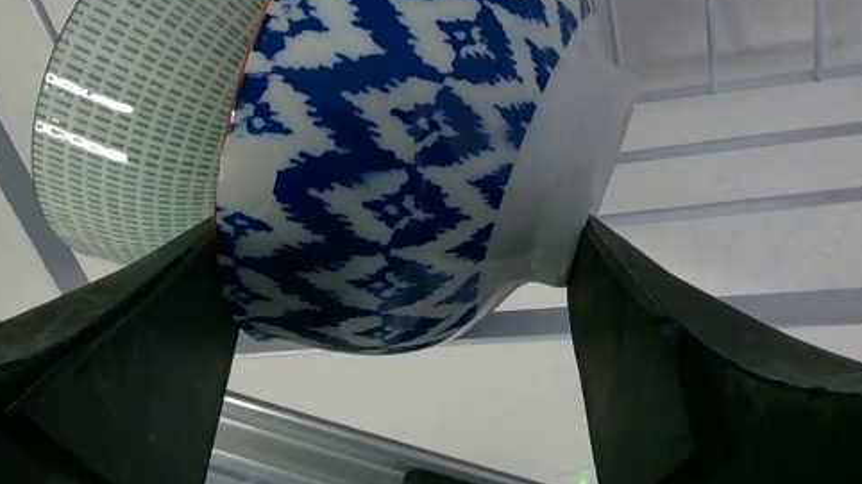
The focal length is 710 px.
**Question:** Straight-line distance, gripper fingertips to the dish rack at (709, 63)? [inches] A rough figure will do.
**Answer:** 6 inches in a straight line.

